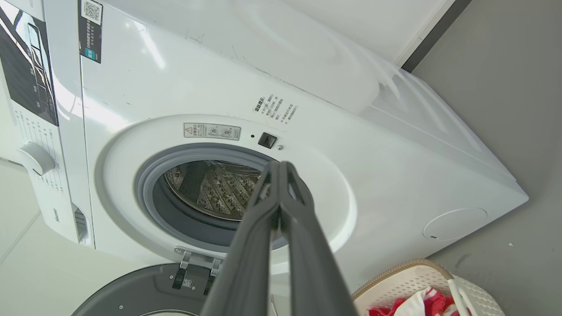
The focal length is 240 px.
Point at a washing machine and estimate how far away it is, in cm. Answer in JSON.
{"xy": [182, 83], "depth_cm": 28.1}
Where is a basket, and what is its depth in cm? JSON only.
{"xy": [416, 274], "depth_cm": 45.5}
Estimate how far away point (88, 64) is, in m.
0.273
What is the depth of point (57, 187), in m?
0.441
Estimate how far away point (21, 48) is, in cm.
27.0
